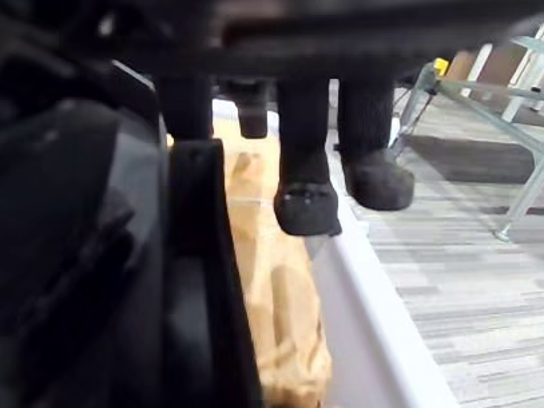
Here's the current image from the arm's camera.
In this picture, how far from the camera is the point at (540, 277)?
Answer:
Roughly 128.6 cm
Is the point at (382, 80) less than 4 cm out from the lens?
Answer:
No
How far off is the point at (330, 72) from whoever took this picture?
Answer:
Roughly 7.1 cm
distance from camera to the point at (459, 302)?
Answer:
Roughly 109.9 cm
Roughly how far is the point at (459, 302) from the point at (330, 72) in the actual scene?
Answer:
Roughly 115.8 cm
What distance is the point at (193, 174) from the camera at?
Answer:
Roughly 7.8 cm
